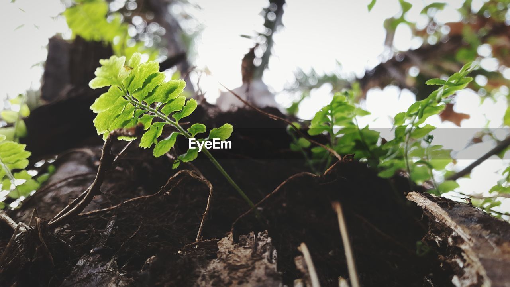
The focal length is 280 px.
Query: how long is the green leaf at (166, 92) actually, not in the image
Result: About 0.8 inches
Query: How far into the scene is the small branch at (284, 121), counting from the camera?
Result: About 5.8 inches
Query: Find the distance between the young fern leaf at (148, 107) and the camera.
Result: About 4.8 inches
Query: Before I go further, how long is the young fern leaf at (148, 107)?
Result: About 3.4 inches
Query: Please compute the straight-line distance between the small branch at (284, 121) and the plant stem at (188, 136).
Result: About 2.0 inches
